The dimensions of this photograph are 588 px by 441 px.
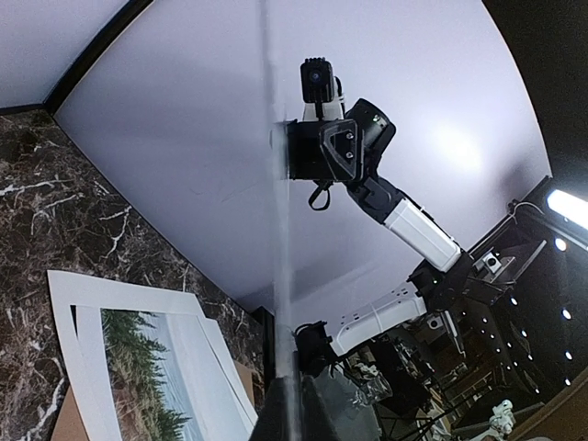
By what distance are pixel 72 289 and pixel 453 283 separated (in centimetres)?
59.8

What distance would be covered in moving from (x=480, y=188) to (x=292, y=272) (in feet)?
1.783

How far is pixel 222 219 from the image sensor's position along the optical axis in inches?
27.84

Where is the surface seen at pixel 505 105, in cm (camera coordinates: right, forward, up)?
(56.6, 63.9, 30.0)

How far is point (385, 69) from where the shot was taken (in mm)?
602

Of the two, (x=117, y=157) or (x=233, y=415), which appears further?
(x=117, y=157)

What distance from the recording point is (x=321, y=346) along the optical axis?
57.0 cm

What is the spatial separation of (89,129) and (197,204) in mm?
315

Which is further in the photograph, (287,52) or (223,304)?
(223,304)

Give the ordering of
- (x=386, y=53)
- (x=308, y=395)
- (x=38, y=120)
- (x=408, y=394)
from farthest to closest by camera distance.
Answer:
(x=408, y=394)
(x=386, y=53)
(x=38, y=120)
(x=308, y=395)

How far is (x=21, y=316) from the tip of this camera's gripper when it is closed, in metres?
0.336

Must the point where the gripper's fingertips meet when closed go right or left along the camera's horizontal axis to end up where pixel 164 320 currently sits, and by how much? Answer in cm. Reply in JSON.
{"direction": "left", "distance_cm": 19.4}

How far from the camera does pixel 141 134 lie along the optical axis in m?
0.620

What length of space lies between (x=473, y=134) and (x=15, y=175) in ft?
3.079

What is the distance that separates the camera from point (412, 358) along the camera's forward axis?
3590 millimetres

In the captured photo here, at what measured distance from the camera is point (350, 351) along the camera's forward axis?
1.847 ft

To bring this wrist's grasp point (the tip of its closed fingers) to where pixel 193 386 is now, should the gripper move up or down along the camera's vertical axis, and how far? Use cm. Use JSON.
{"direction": "down", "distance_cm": 18.6}

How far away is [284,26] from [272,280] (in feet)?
1.930

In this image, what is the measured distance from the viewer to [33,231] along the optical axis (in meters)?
0.334

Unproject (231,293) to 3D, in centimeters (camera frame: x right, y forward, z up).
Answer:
(-13.7, 78.0, -18.2)

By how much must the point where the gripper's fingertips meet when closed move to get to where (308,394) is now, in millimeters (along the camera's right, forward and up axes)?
(4, -15, 7)

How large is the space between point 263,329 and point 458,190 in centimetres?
60.1

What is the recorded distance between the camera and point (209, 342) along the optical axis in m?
0.513

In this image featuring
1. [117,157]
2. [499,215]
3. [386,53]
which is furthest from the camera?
[499,215]

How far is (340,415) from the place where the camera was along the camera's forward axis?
698 mm

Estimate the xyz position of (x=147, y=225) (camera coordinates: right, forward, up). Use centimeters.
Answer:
(-28.4, 60.5, -0.8)
